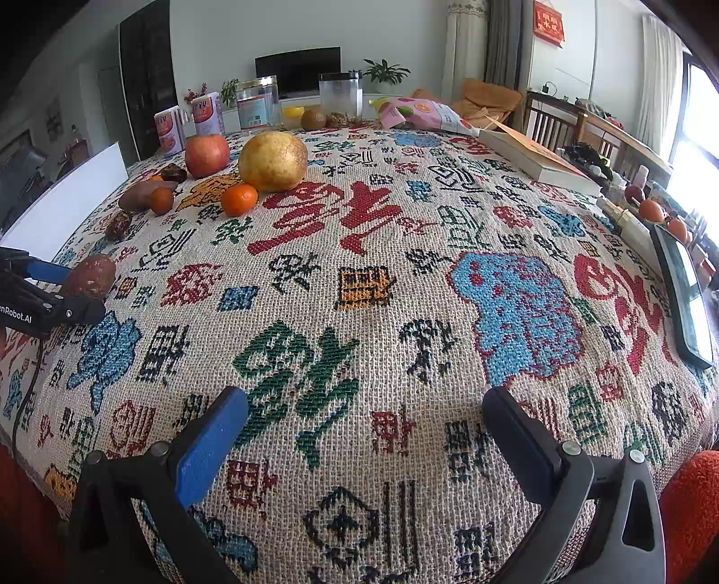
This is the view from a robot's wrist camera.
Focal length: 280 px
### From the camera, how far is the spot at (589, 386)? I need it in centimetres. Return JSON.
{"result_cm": 11}

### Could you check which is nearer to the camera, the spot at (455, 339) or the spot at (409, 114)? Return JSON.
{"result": "spot at (455, 339)"}

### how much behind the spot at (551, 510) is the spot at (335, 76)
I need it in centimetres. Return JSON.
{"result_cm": 34}

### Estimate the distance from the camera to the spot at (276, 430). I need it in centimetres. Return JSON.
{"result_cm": 10}

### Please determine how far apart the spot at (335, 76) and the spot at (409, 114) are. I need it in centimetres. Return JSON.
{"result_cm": 16}

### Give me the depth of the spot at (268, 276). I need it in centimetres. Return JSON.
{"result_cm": 16}

